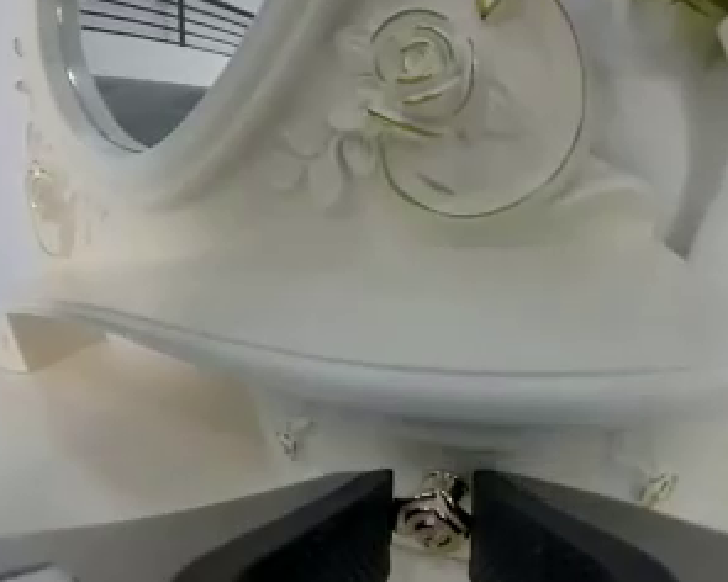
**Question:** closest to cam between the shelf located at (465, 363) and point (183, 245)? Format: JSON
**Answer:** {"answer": "shelf located at (465, 363)"}

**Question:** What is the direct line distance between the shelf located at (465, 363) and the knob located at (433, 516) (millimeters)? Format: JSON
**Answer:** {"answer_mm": 55}

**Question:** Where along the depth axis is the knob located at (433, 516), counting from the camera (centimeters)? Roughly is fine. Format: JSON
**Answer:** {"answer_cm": 10}

